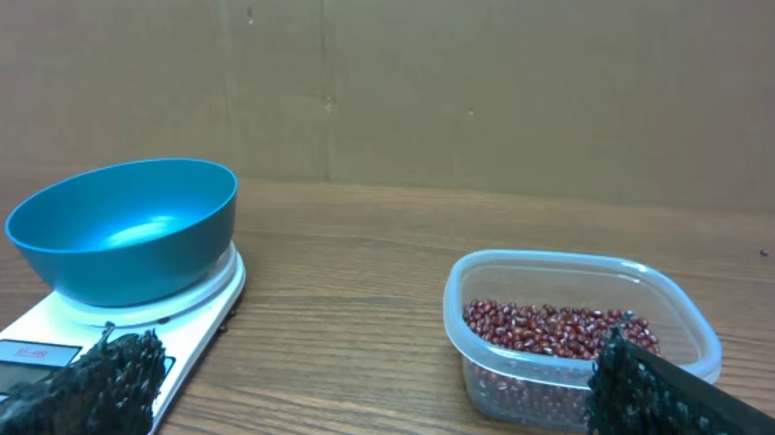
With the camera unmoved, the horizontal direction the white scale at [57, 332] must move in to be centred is right.
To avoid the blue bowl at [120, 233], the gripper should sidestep right.
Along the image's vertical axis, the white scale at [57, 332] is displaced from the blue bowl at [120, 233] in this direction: down.
